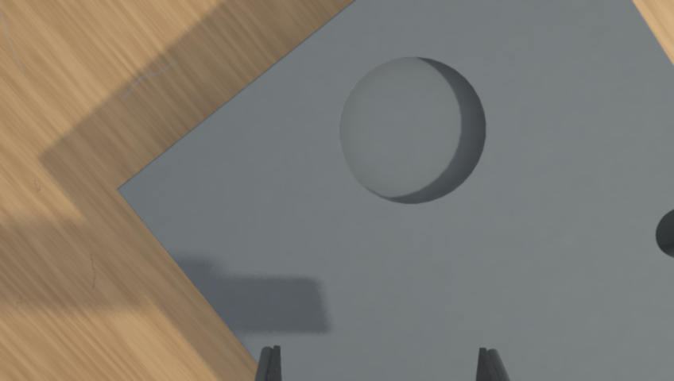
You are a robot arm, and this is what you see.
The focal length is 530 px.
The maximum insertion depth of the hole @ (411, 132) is 0.005 m.
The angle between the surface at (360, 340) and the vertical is 90 degrees.
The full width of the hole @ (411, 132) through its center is 0.045 m.
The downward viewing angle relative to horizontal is 77 degrees.
